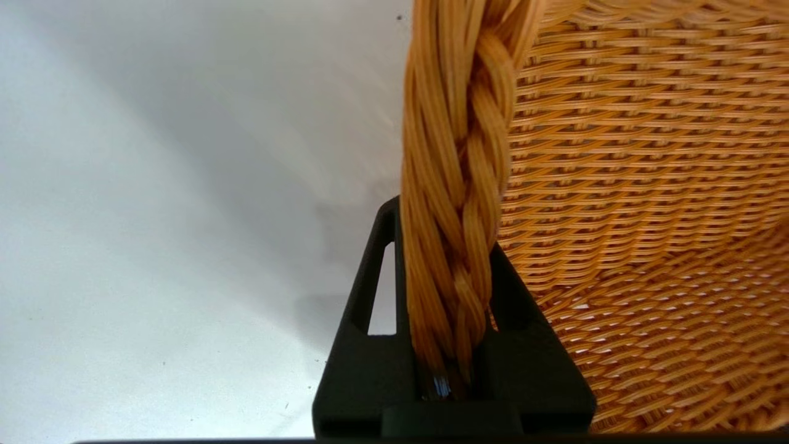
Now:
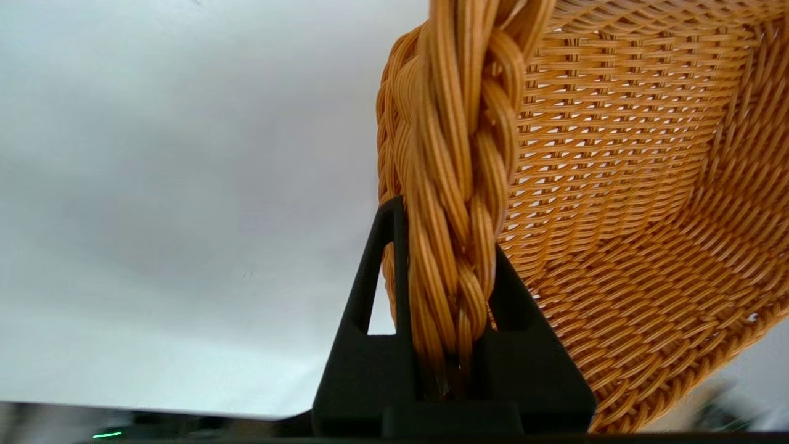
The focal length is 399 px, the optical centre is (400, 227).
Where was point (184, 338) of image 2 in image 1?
[205, 418]
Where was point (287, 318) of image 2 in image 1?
hidden
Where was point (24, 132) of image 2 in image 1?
[109, 145]
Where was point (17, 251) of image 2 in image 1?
[45, 284]
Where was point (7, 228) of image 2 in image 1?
[42, 254]
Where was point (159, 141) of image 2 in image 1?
[274, 199]
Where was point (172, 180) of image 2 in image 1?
[268, 247]
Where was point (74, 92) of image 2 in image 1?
[192, 112]
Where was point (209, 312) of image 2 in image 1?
[245, 398]
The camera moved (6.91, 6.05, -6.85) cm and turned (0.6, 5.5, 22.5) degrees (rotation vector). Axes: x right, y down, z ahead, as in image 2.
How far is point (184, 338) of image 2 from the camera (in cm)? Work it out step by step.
In image 1: (205, 418)
Lens distortion: small
Corrected for the turn = (205, 418) rotated by (-0.6, -5.5, -22.5) degrees = (250, 502)
Shift in y = 502 − 338 = 164 px
Pixels from centre = 502 − 227 = 275 px
Depth = (focal length × move down − pixels from centre × move ahead) / shift = (399 × 6.05 − 275 × (-6.85)) / 164 = (2413.95 − (-1883.75)) / 164 = 4297.7 / 164 = 26.2 cm
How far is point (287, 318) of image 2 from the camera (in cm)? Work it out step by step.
In image 1: hidden, so can't triangulate
Depth by eye ≈ 29.6 cm
